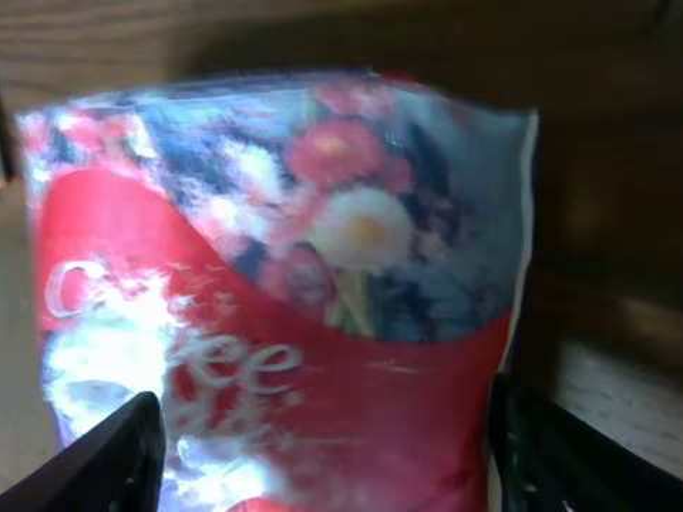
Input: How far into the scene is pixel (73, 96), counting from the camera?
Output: 19.1 centimeters.
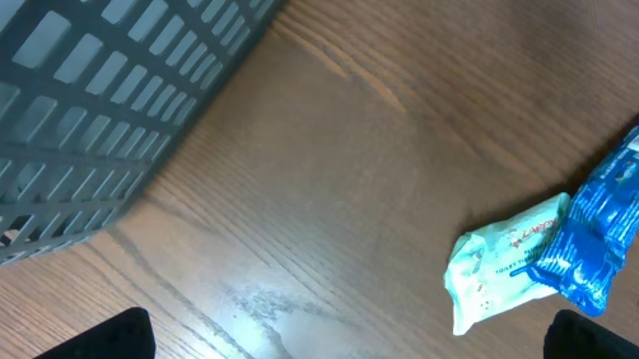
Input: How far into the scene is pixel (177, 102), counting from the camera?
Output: 31.8 centimeters.
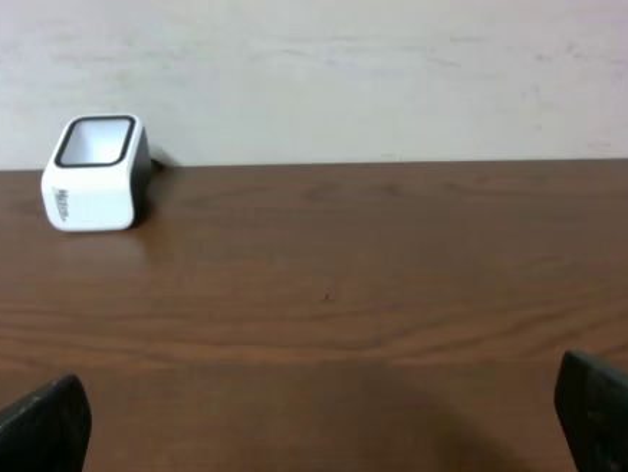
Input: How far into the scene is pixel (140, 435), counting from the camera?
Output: 27.4 centimeters.
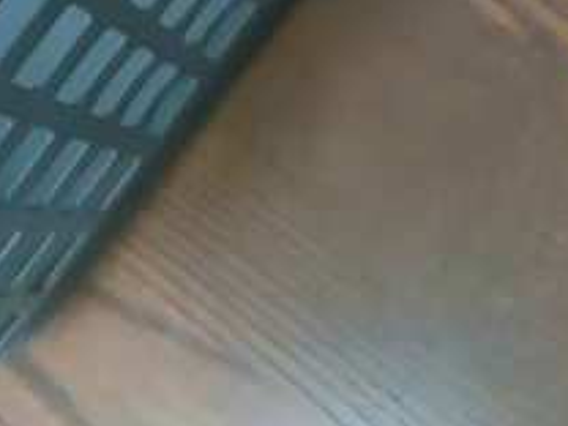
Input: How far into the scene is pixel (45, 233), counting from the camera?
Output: 34.3 centimeters.
